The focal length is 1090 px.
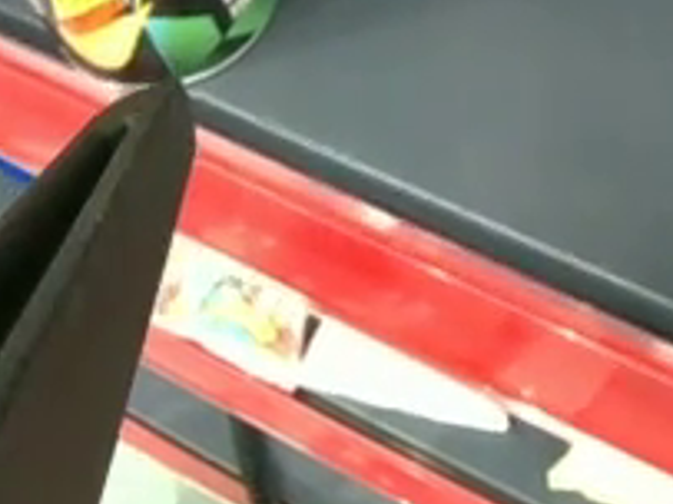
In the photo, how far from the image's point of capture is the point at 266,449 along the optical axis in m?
1.105

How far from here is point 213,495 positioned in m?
1.125

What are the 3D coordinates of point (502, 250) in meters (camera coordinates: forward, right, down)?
(0.266, 0.041, 0.000)

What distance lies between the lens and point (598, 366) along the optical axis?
25.9 cm

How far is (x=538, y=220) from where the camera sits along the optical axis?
0.265 metres

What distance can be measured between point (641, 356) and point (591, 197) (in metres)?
0.041

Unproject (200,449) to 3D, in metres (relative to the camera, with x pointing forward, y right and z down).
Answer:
(1.127, -0.127, 0.191)

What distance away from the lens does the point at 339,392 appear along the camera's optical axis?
2.281ft

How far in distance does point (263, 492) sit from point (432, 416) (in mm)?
446

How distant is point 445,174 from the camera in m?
0.277

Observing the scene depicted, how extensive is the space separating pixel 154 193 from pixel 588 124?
18.2 cm

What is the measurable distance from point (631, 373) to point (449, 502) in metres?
0.434

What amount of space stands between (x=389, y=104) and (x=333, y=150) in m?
0.020

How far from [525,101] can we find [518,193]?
0.028m

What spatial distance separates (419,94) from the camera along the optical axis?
0.953 feet

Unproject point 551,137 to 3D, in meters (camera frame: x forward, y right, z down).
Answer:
(0.275, 0.055, -0.029)

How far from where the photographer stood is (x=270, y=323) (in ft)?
2.354

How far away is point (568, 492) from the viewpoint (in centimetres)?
63.3
